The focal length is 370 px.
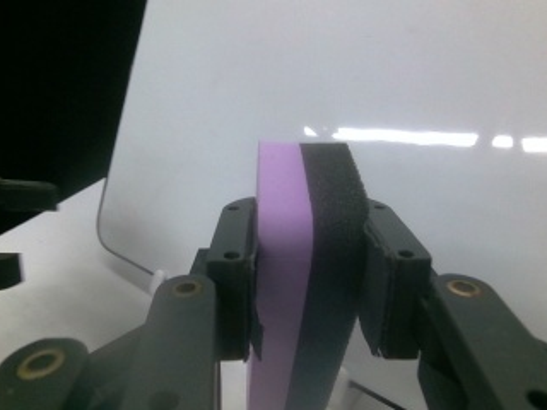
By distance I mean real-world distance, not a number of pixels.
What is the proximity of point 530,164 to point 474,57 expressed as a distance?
0.061 metres

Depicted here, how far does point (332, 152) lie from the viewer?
13.3 cm

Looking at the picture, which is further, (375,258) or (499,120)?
(499,120)

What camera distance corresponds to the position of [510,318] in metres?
0.064

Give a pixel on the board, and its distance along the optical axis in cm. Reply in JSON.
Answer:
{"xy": [423, 103], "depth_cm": 19.8}

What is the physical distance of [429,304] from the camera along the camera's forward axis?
0.244ft

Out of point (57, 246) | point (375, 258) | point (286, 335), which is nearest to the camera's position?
point (375, 258)

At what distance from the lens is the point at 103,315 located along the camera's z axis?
1.055ft

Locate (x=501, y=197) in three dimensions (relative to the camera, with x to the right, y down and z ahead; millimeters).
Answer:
(106, -4, 172)

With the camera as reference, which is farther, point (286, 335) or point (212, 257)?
point (286, 335)

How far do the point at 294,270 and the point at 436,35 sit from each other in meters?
0.171

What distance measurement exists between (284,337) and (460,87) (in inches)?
6.17

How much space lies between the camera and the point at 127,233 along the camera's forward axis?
0.340 m

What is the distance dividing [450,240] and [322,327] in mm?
107

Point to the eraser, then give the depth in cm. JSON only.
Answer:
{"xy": [306, 263], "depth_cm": 9.3}

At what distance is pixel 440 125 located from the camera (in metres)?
0.191

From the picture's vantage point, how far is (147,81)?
0.352 metres

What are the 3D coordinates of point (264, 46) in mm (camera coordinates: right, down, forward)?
(-7, -115, 269)

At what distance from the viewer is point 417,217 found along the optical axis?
0.192 m
